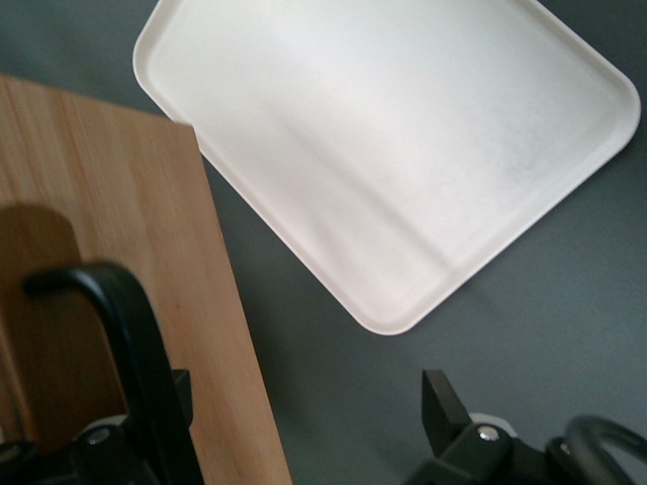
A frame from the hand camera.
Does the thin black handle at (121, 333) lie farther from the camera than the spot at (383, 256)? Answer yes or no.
no

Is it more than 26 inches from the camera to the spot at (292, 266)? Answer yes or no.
no

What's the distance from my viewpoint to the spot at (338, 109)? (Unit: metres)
0.34

